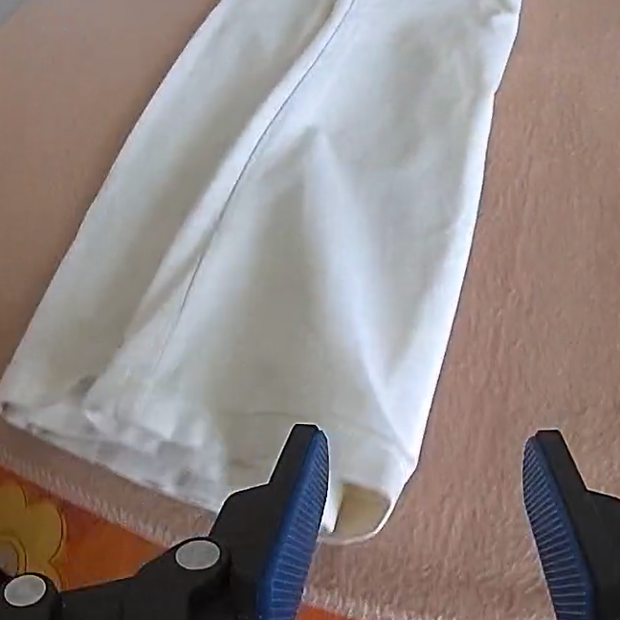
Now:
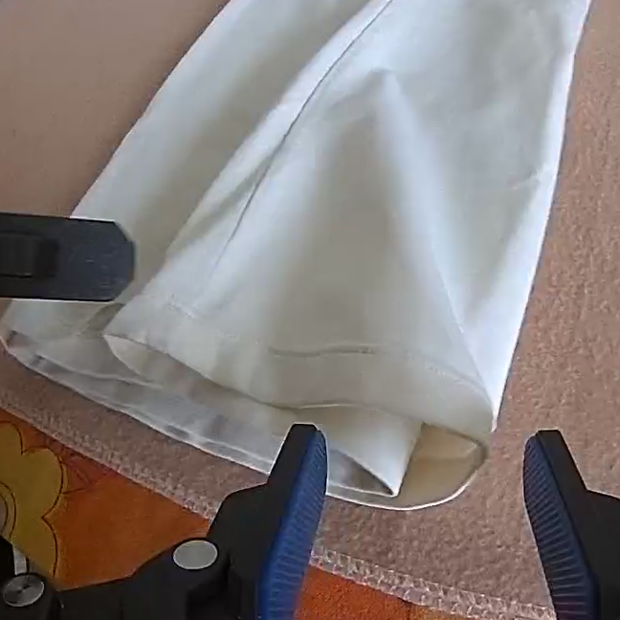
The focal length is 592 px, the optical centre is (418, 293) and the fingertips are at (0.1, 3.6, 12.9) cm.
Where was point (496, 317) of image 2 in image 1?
[410, 372]
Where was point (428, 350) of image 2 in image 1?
[343, 412]
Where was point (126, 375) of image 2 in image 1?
[105, 436]
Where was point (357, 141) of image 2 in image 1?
[288, 205]
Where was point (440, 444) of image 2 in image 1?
[362, 491]
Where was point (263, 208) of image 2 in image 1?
[206, 284]
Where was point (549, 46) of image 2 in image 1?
[471, 86]
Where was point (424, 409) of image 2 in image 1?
[341, 466]
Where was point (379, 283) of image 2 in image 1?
[304, 350]
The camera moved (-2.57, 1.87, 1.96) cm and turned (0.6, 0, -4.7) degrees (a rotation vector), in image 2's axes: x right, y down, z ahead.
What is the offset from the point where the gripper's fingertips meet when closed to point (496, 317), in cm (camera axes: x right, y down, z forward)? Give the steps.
In image 1: (410, 372)
Lens distortion: small
Corrected for the turn = (410, 372) rotated by (-0.6, 0, 4.7) degrees = (403, 377)
Parallax in x = 403 - 496 = -93 px
Pixels from centre = 403 - 418 = -15 px
Depth = (focal length × move right - pixels from centre × move ahead) / parallax = (592 × (-2.57) - (-15) × 1.96) / (-93) = (-1521.44 - (-29.4)) / (-93) = -1492.04 / (-93) = 16.0 cm
Right of the camera = (x - centre x) × depth / focal length = (496 - 418) × 16.0 / 592 = 2.1 cm
Down from the camera = (y - centre y) × depth / focal length = (317 - 293) × 16.0 / 592 = 0.6 cm
From the fingertips = (right, down, depth) - fingertips = (2.1, 0.6, 16.0) - (0.1, 3.6, 12.9) = (2.0, -3.0, 3.1) cm
If I closed now, would that point be between the fingertips? no
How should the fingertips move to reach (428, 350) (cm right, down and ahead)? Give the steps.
In image 1: (343, 412)
Lens distortion: small
Corrected for the turn = (343, 412) rotated by (-0.6, 0, 4.7) degrees = (333, 412)
Parallax in x = 333 - 428 = -95 px
Pixels from centre = 333 - 418 = -85 px
Depth = (focal length × move right - pixels from centre × move ahead) / parallax = (592 × (-2.57) - (-85) × 1.96) / (-95) = (-1521.44 - (-166.6)) / (-95) = -1354.84 / (-95) = 14.3 cm
Right of the camera = (x - centre x) × depth / focal length = (428 - 418) × 14.3 / 592 = 0.2 cm
Down from the camera = (y - centre y) × depth / focal length = (350 - 293) × 14.3 / 592 = 1.4 cm
From the fingertips = (right, down, depth) - fingertips = (0.2, 1.4, 14.3) - (0.1, 3.6, 12.9) = (0.1, -2.2, 1.4) cm
If I closed now, would that point be between the fingertips? no
